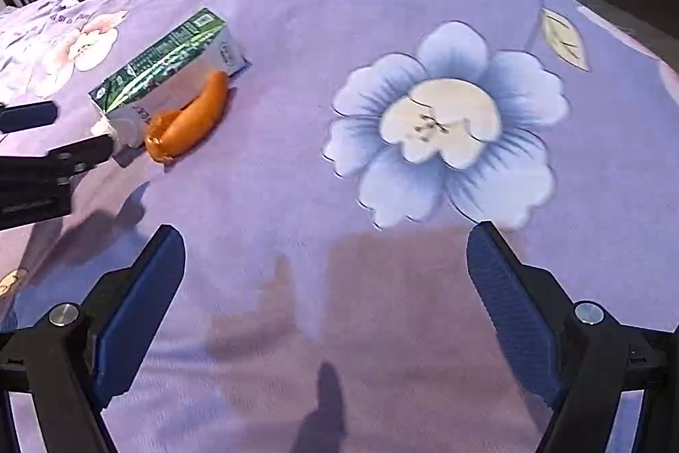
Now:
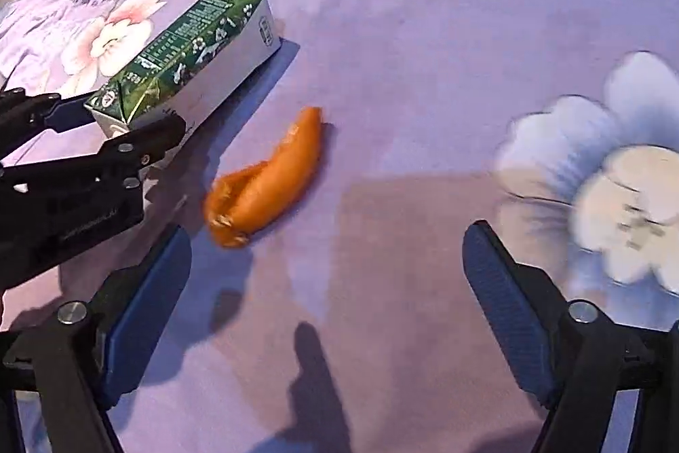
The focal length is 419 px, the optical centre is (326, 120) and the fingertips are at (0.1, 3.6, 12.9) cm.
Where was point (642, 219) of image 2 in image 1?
[432, 123]
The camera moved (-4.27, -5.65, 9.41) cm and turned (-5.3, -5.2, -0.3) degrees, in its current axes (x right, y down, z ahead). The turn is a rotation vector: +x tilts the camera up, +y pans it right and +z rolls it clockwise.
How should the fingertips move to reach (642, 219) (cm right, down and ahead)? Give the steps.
Match in image 1: (432, 123)
Lens distortion: too large to triangulate
Depth ≈ 12.3 cm
Right of the camera ≈ 12.1 cm
Down from the camera ≈ 3.8 cm
From the fingertips = (right, down, depth) - fingertips = (12.1, 3.8, 12.3) - (0.1, 3.6, 12.9) = (12.0, 0.2, -0.6) cm
Is that point where the fingertips would close? no
